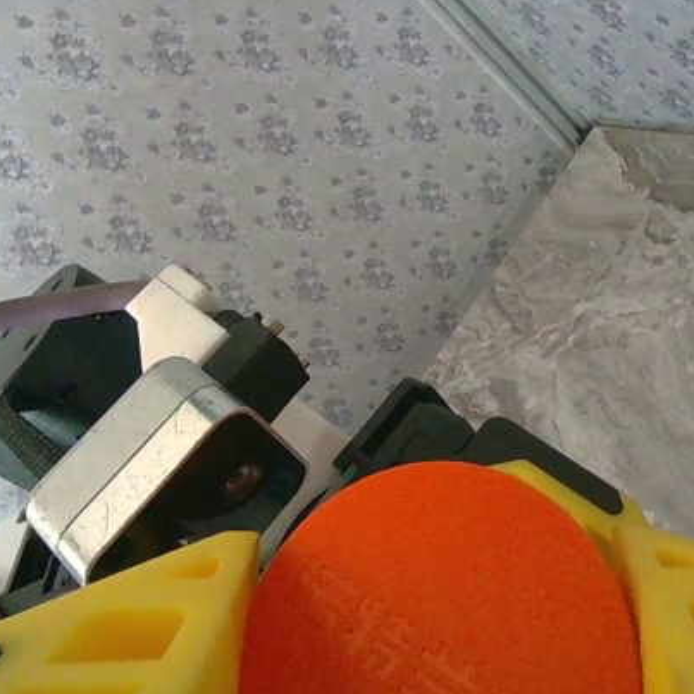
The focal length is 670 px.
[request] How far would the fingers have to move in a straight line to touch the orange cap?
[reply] 1.4 centimetres
